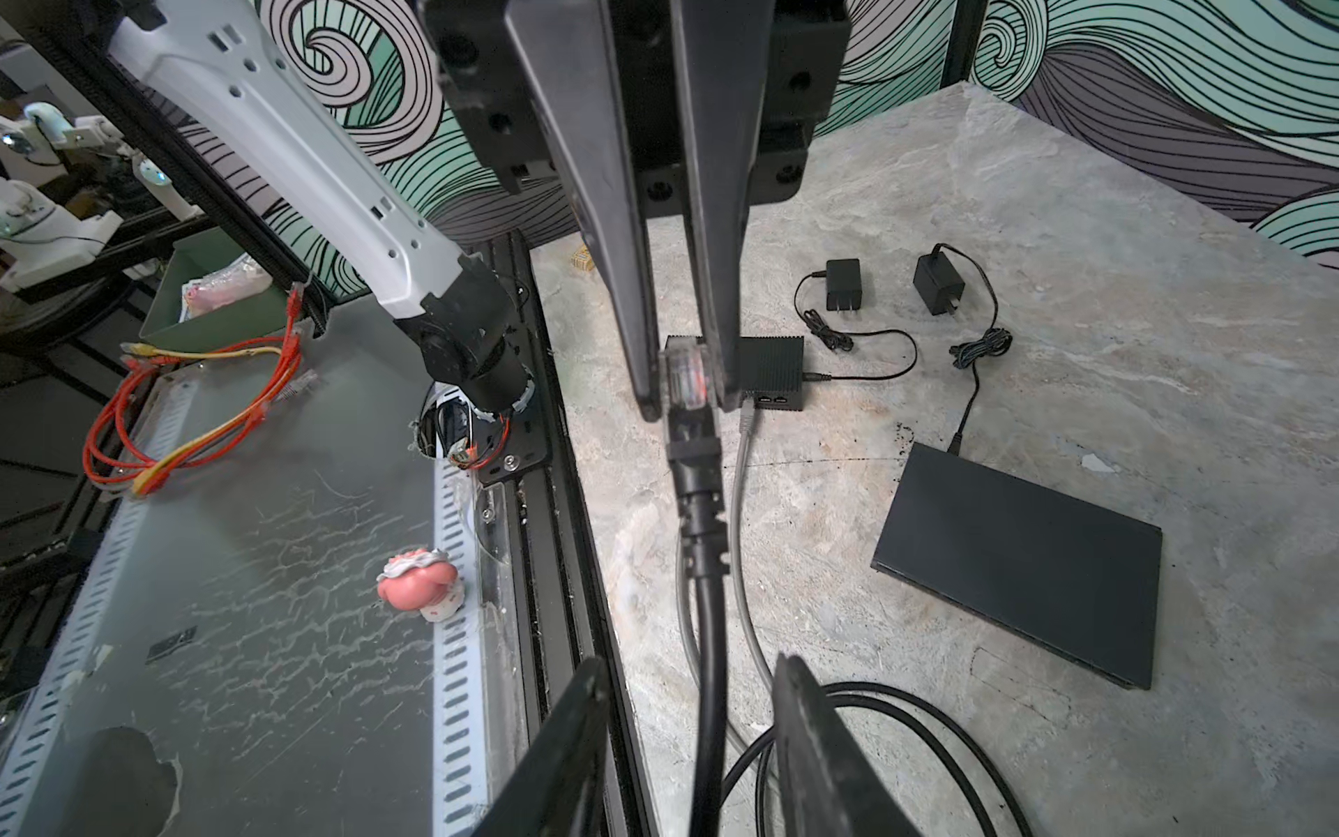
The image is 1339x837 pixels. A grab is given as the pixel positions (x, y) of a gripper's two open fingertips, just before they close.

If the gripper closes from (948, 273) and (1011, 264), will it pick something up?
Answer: No

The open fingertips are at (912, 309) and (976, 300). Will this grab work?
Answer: Yes

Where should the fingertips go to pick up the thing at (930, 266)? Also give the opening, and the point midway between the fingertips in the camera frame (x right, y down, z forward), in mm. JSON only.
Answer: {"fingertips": [[909, 301], [972, 276]], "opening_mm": 70, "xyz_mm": [254, -116, 477]}

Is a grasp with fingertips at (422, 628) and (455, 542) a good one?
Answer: Yes

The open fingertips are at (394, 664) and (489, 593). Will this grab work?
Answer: No

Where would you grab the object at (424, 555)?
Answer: [[388, 619], [463, 552]]

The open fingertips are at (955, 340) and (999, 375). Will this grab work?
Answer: Yes

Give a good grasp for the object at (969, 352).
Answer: [[926, 351], [1033, 362]]

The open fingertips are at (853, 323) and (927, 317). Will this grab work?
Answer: No

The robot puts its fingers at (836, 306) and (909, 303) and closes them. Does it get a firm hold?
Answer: No

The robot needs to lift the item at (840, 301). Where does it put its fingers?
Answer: [[816, 292], [868, 289]]

